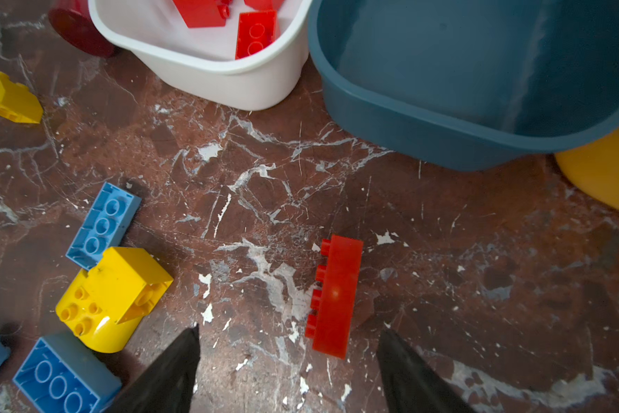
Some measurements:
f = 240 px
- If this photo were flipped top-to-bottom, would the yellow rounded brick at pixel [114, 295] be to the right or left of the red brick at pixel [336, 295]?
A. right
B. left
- B
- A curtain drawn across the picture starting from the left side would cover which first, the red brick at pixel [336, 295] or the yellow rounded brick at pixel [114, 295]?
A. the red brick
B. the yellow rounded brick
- B
